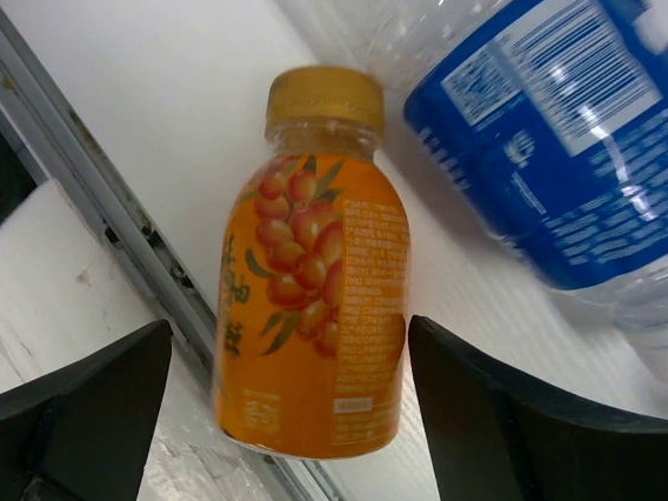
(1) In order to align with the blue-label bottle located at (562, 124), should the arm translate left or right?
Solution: right
